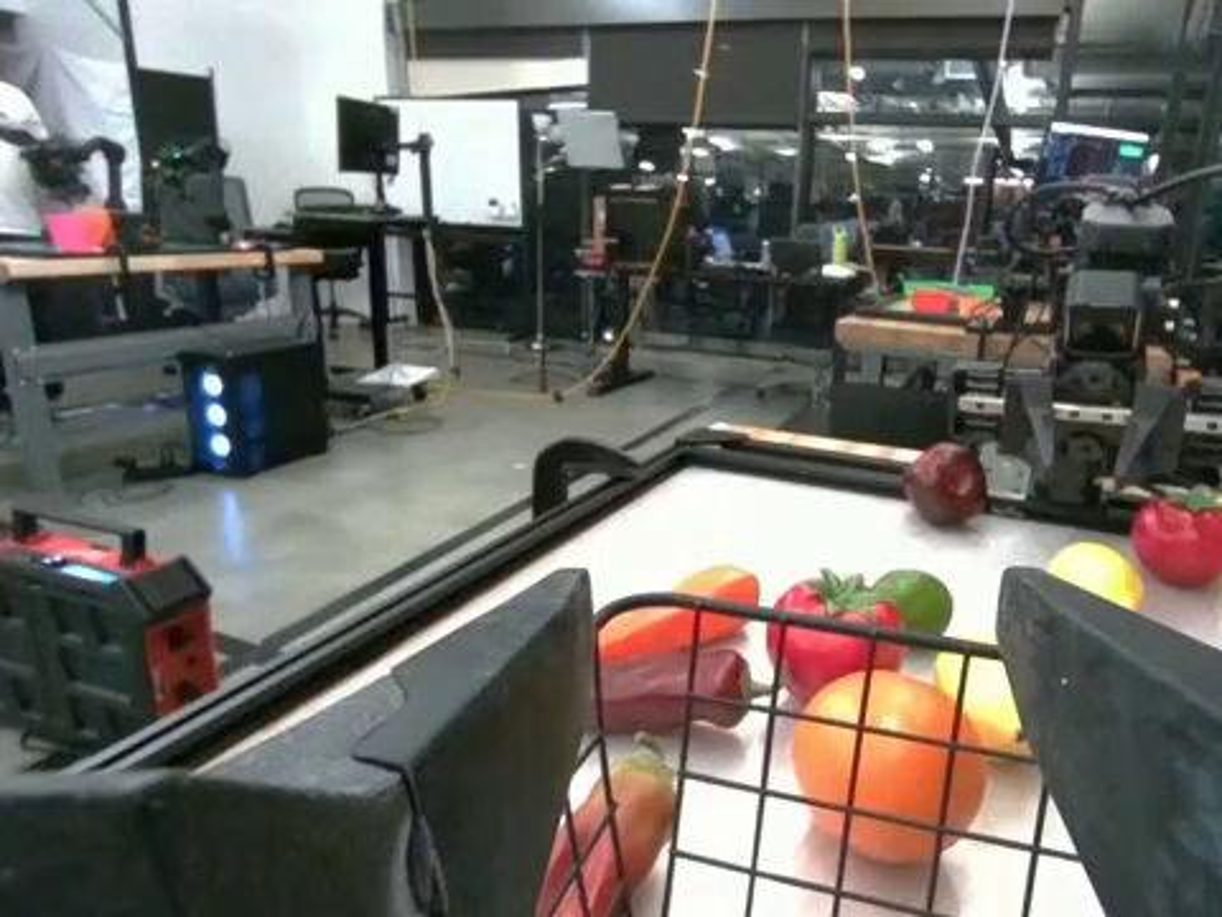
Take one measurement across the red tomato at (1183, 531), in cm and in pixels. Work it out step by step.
True size: about 6.4 cm
Edge pixels: (1175, 500), (1198, 587)
Size in pixels = sqrt((1198 - 1175)^2 + (587 - 500)^2) = 90 px
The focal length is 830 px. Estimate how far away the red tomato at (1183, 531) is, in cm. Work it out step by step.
Distance from the camera = focal length * true size / size in pixels = 830 * 6.4 / 90 = 59.0 cm
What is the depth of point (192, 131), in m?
3.760
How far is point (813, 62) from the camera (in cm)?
426.5
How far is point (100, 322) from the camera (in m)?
2.923
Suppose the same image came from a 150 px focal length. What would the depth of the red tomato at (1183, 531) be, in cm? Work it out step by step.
Distance from the camera = focal length * true size / size in pixels = 150 * 6.4 / 90 = 10.7 cm
